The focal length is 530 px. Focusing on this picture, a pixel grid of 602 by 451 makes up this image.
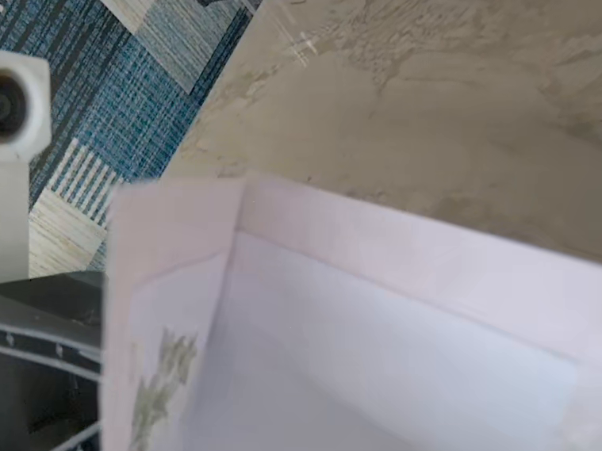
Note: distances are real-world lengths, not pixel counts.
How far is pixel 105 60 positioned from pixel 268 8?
0.687ft

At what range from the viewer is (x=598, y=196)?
1.279 feet

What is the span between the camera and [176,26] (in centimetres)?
73.3

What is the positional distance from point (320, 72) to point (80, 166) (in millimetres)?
306

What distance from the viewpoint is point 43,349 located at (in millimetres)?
120

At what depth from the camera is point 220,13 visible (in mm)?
779

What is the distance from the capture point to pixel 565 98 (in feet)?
1.44

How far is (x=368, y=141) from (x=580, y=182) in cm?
16.2

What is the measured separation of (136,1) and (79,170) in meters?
0.21

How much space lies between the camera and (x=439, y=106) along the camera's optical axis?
49.2cm

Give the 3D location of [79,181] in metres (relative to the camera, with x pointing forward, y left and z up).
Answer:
(0.667, 0.284, 0.058)

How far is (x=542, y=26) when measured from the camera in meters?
0.48

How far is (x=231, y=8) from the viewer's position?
792 mm

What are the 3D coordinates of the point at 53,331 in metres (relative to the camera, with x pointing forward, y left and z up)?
(0.120, 0.060, -0.024)

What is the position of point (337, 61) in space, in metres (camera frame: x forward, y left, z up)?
(0.596, -0.026, 0.148)

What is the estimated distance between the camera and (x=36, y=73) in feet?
0.53
